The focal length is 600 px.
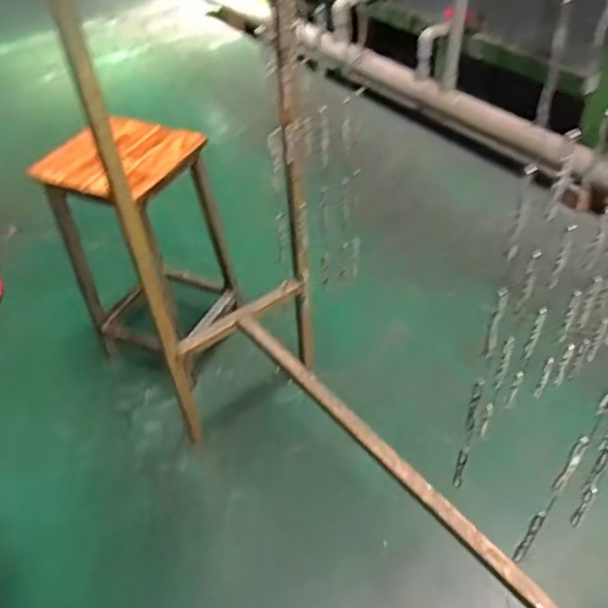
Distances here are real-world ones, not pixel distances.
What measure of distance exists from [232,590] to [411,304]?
1.027m

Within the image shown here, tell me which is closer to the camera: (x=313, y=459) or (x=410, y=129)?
(x=313, y=459)

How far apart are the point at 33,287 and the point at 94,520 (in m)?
0.957

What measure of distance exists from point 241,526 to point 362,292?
0.721 metres

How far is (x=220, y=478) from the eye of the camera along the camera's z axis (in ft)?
4.736

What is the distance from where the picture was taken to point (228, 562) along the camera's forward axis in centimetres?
132.7

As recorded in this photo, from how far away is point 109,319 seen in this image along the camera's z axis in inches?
66.62

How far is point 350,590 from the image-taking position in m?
1.276

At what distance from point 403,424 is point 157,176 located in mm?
872

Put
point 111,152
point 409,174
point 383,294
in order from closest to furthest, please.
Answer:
point 111,152, point 383,294, point 409,174

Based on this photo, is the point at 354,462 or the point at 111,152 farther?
the point at 354,462

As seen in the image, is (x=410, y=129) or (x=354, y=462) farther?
(x=410, y=129)

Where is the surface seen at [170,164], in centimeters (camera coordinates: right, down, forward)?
(-30.1, -31.5, 138.9)

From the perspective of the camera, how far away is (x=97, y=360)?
175.8cm

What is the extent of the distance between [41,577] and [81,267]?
74.4 centimetres

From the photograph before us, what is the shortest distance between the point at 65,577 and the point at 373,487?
2.233ft

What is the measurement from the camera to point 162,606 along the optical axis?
126.7cm

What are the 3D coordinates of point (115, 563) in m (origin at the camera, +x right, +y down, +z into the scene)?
(-0.409, 0.564, 1.292)

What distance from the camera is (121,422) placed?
1638 millimetres

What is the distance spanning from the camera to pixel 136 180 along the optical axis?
1324 millimetres

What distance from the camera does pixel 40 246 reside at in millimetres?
2134

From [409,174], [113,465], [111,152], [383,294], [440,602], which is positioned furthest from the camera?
[409,174]

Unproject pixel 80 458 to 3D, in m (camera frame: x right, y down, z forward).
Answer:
(-0.504, 0.351, 1.359)
